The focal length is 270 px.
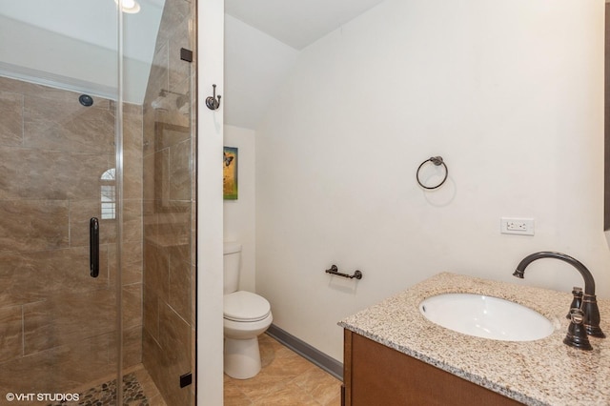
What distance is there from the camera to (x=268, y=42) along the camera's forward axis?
205cm

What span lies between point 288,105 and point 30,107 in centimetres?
164

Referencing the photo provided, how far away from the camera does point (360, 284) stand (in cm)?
182

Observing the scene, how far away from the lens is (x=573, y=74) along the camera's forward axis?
1.10 m

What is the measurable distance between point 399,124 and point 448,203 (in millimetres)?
533

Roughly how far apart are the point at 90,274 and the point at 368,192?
189 centimetres

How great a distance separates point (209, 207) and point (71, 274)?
114 centimetres

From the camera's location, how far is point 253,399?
1706 millimetres

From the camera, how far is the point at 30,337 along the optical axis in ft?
5.40

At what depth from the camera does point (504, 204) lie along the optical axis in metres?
1.26

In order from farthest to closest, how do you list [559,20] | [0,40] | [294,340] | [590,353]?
[294,340], [0,40], [559,20], [590,353]

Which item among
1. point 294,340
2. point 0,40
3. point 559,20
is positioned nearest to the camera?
point 559,20

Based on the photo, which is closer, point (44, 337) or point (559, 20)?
point (559, 20)

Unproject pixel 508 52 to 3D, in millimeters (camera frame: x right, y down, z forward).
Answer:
(924, -681, 1244)

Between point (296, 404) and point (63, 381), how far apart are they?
4.83 ft

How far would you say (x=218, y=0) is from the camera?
1.40 meters

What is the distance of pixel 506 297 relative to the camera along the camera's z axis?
3.46 feet

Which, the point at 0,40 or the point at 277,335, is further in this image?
the point at 277,335

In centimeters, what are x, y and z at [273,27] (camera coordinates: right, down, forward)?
(-22, -124, 193)

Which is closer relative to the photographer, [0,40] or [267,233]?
[0,40]

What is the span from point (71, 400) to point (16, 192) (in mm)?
1298

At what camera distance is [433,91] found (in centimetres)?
148

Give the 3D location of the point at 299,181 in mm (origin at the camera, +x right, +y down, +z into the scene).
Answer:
(-42, -173, 2217)
